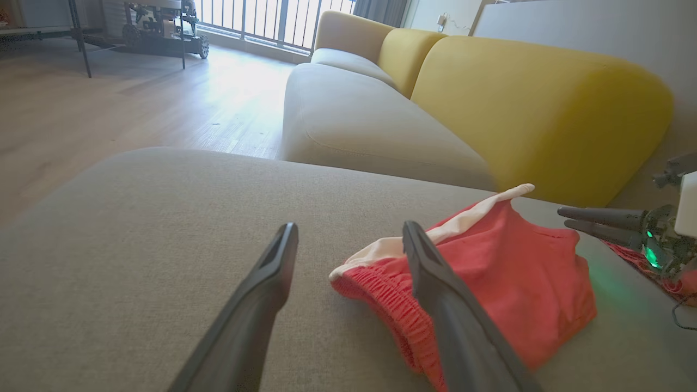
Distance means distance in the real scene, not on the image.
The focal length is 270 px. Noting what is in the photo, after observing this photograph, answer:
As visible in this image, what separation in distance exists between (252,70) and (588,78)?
105.98 inches

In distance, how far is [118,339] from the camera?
0.158 meters

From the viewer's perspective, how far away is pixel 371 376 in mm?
174

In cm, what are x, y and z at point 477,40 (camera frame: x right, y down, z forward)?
(55.1, -71.8, 111.3)

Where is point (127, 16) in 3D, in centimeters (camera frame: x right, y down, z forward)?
(-192.2, -167.2, 218.7)

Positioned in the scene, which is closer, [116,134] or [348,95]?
[348,95]

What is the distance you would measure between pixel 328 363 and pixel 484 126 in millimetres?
930

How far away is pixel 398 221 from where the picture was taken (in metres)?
0.322

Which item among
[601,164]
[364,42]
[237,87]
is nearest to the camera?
[601,164]

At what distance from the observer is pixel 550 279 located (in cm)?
24.3

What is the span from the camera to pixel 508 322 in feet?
0.620

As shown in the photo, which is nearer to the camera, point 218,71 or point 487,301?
point 487,301

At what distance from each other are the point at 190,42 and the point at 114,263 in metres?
2.946

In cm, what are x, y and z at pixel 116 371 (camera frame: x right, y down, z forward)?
(-13.3, 9.4, 14.4)

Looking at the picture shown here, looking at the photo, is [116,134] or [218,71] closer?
[116,134]

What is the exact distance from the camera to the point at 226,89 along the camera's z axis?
192.1 centimetres

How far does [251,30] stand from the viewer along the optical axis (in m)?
3.385

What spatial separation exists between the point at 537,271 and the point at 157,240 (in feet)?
1.121

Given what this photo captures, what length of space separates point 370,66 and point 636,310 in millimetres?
2106

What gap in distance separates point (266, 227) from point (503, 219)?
0.247 m

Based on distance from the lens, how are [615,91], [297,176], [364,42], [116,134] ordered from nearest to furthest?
[297,176] → [615,91] → [116,134] → [364,42]

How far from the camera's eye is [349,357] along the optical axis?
180mm

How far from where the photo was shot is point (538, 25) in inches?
44.61
